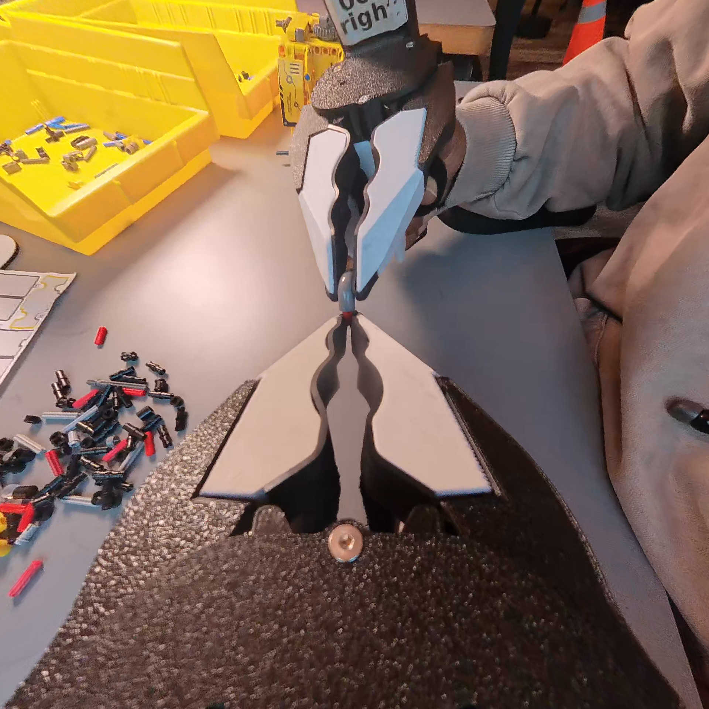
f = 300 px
Say the depth of the spot at pixel [257, 206].
Around 32.7 cm.
Say the depth of the spot at pixel [39, 299].
Around 25.8 cm.
Say the depth of the spot at pixel [421, 31].
Around 45.1 cm.
Say the depth of the spot at pixel [102, 313].
Around 25.2 cm.
Say the depth of the spot at pixel [374, 51].
Around 17.2 cm.
Say the depth of the spot at pixel [544, 9].
Around 274.8 cm.
